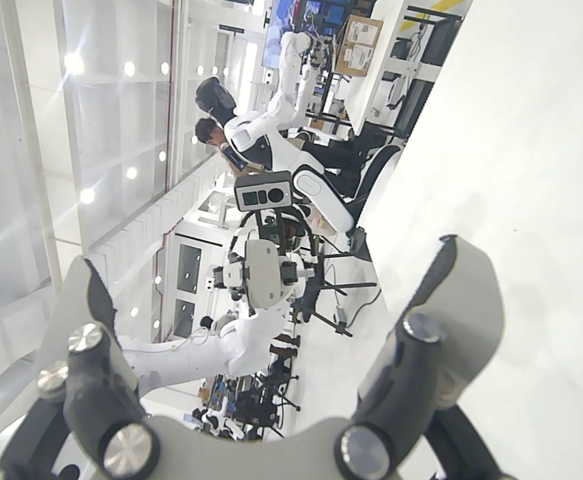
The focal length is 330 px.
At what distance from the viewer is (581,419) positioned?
0.188 meters

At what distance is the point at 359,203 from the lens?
1877mm

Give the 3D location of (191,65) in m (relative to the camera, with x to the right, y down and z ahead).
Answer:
(-1.810, -3.213, 5.406)

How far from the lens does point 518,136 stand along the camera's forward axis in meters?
0.301

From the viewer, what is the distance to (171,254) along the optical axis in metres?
5.541

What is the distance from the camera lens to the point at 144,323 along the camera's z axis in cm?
561.1

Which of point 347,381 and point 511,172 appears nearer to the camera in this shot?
point 511,172

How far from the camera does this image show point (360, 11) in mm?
4217

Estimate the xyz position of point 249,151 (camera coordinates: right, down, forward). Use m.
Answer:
(-0.241, -0.523, 1.779)

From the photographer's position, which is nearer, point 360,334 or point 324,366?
point 360,334

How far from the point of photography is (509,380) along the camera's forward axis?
0.239 metres

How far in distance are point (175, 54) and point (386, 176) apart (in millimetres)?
5172

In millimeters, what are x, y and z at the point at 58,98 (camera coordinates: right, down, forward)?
(-2573, -1580, 3091)

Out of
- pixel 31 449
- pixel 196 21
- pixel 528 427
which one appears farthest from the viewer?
pixel 196 21

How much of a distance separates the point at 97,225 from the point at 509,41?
5095 mm

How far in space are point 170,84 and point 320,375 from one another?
17.370ft

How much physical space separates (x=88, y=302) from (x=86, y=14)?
500.2 centimetres

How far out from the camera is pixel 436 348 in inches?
2.83

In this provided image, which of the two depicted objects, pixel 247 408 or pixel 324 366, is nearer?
pixel 324 366

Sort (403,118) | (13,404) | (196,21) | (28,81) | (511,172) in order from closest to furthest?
(511,172), (403,118), (28,81), (13,404), (196,21)

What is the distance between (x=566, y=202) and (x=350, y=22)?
1571 millimetres

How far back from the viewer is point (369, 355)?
7.243 feet

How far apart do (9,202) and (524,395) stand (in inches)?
177.31
